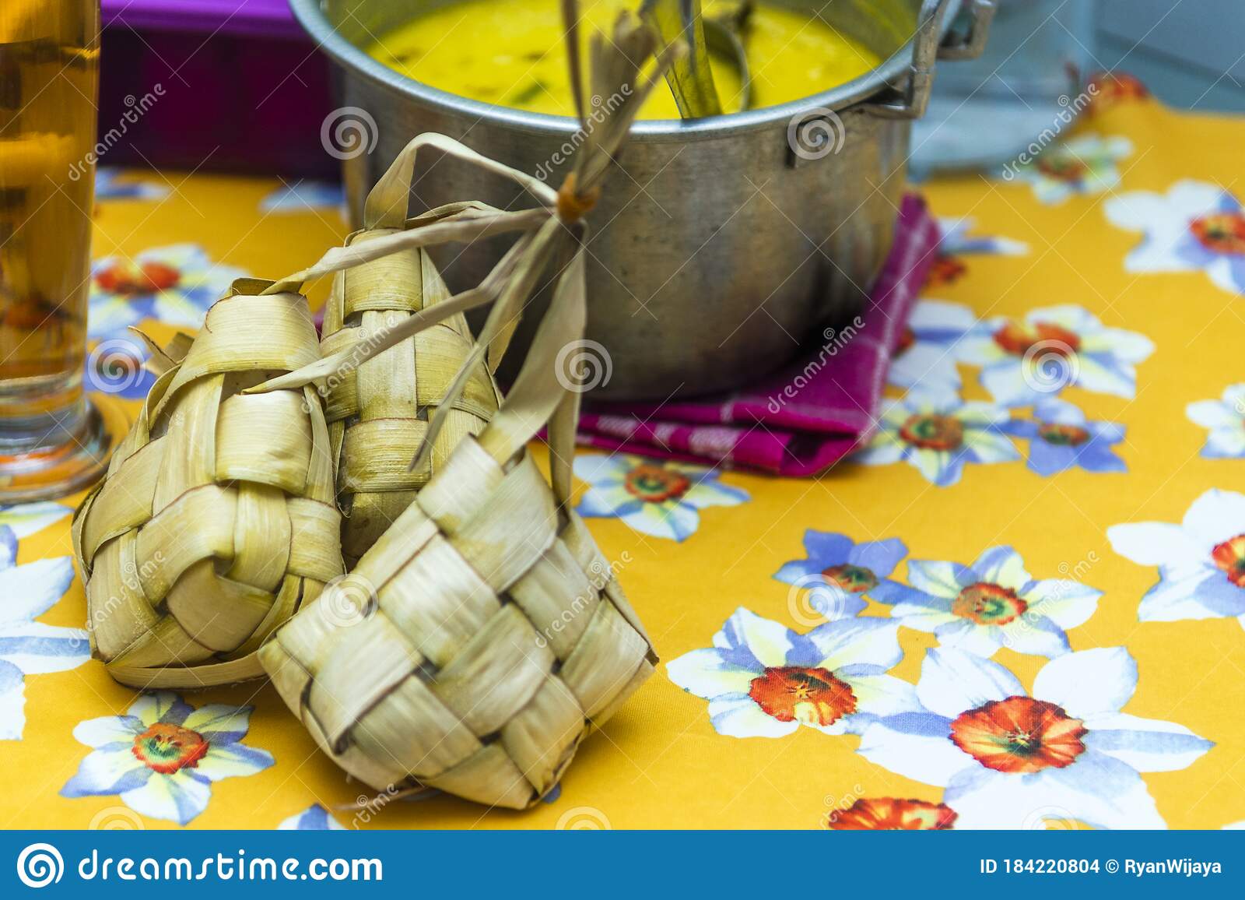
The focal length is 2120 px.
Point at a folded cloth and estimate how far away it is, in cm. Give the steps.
Location: (794, 394)
Edge pixels: (607, 449), (935, 257)
Apparent size = √((935 − 607)² + (449 − 257)²) = 380 px
True size ≈ 13.2 cm
Distance = focal length × true size / apparent size = 2120 × 13.2 / 380 = 73.6 cm
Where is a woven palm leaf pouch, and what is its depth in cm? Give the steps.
Location: (482, 528)
Edge pixels: (433, 783), (569, 29)
Apparent size = √((569 − 433)² + (783 − 29)²) = 766 px
True size ≈ 20.7 cm
Distance = focal length × true size / apparent size = 2120 × 20.7 / 766 = 57.3 cm
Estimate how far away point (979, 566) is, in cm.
68.3
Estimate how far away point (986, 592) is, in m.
0.673
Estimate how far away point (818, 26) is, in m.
0.795
